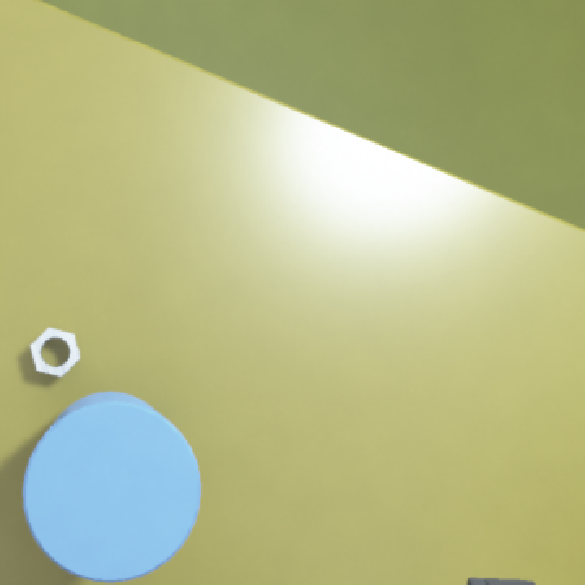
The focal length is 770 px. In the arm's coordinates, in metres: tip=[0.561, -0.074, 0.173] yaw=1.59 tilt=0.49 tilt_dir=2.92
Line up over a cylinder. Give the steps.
Cylinder: pixel (111, 489)
Spot straight below the gripper: (150, 481)
Gap right in the picture ≈ -0.010 m
Gap up in the picture ≈ -0.003 m
Picture right, in the arm's axes = (cos(yaw), sin(yaw)) = (cos(1.59), sin(1.59)) = (-0.019, 1.000)
Picture up, in the arm's axes = (-sin(yaw), cos(yaw)) = (-1.000, -0.019)
Move = gap right · picture right + gap up · picture up = -0.010 · (-0.019, 1.000) + (-0.003) · (-1.000, -0.019) = (0.003, -0.010) m
Goal = tip + move = (0.561, -0.074) + (0.003, -0.010) = (0.564, -0.084) m
Length of the move = √(0.003² + (-0.010)²) = 0.010 m
Lined up before moving (within 0.02 m)? 0.010 < 0.02, so yes
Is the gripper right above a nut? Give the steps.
Nut: pixel (44, 340)
Spot straight below the gripper: (150, 481)
Gap right in the picture ≈ -0.034 m
Gap up in the picture ≈ 0.040 m
Picture right, in the arm's axes = (cos(yaw), sin(yaw)) = (cos(1.59), sin(1.59)) = (-0.019, 1.000)
Picture up, in the arm's axes = (-sin(yaw), cos(yaw)) = (-1.000, -0.019)
Move = gap right · picture right + gap up · picture up = -0.034 · (-0.019, 1.000) + 0.040 · (-1.000, -0.019) = (-0.039, -0.035) m
Goal = tip + move = (0.561, -0.074) + (-0.039, -0.035) = (0.522, -0.109) m
Length of the move = √((-0.039)² + (-0.035)²) = 0.052 m
Lined up (within 0.02 m)? 0.052 ≥ 0.02, so no
